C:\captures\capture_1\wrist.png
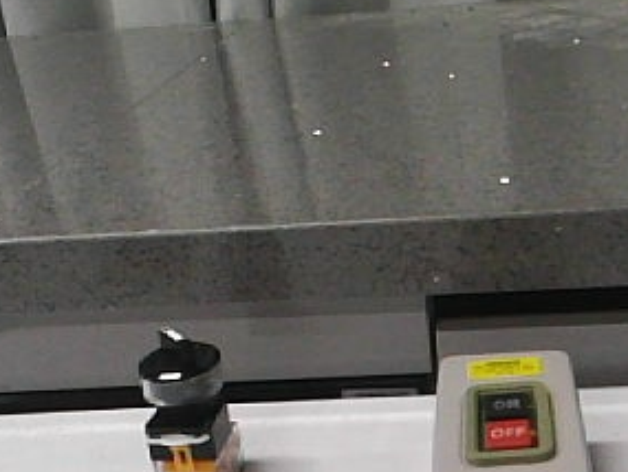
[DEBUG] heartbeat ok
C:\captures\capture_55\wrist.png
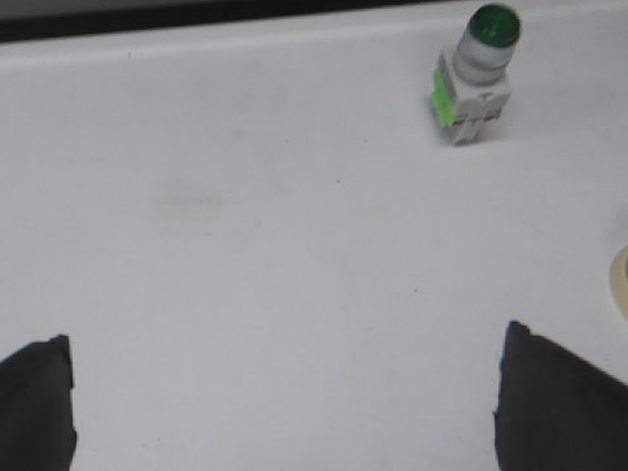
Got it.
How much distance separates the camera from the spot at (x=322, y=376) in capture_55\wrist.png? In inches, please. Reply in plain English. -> Estimated at 12.4 inches.
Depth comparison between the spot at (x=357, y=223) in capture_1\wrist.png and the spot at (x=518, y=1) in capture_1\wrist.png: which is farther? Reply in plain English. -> My answer is the spot at (x=518, y=1) in capture_1\wrist.png.
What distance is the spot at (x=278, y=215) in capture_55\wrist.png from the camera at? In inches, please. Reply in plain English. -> It's about 13.9 inches away.
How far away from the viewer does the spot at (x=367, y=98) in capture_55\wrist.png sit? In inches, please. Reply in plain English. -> Approximately 15.6 inches.
